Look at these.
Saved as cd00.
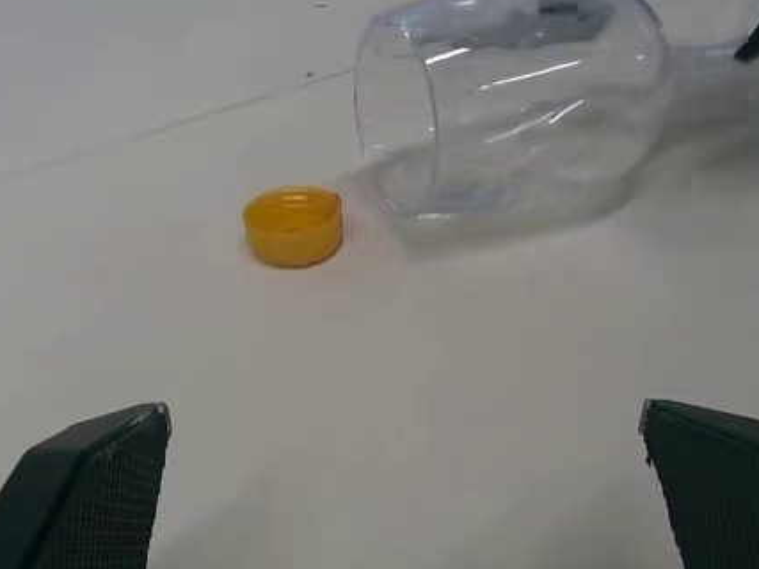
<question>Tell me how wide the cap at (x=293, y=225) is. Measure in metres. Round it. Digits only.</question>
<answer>0.03</answer>
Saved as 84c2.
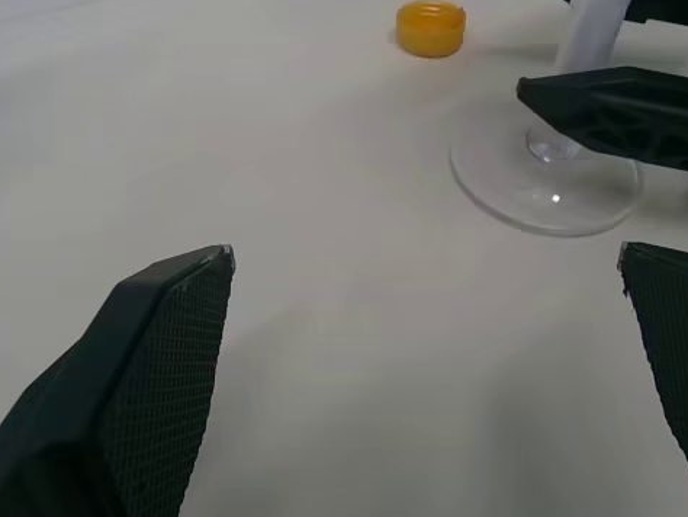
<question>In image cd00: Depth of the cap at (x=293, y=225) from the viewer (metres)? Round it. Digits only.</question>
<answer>0.22</answer>
